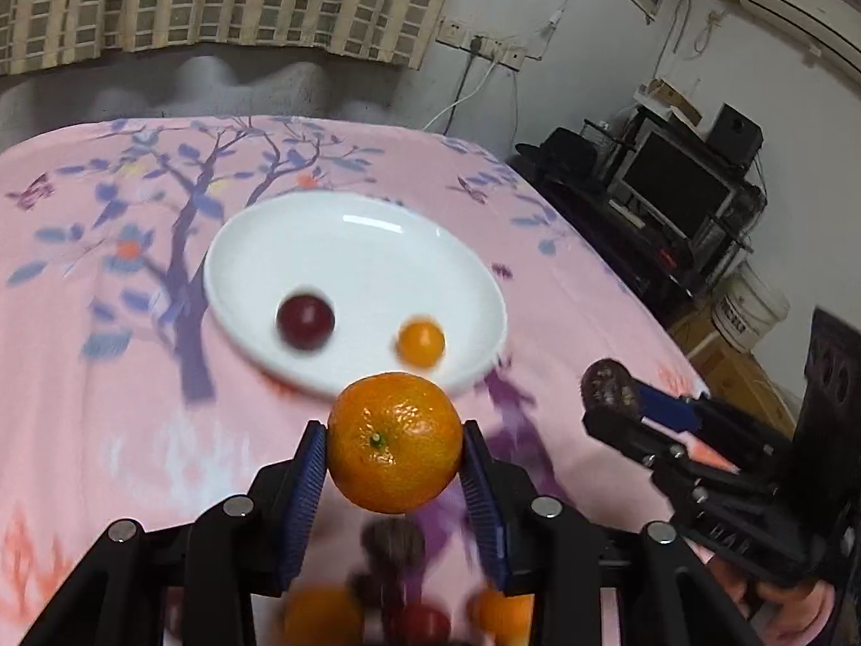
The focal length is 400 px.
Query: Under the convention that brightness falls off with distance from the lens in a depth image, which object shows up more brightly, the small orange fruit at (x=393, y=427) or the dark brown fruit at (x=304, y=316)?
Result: The small orange fruit
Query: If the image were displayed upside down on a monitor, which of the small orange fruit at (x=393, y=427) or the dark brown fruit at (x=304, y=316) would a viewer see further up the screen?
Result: The small orange fruit
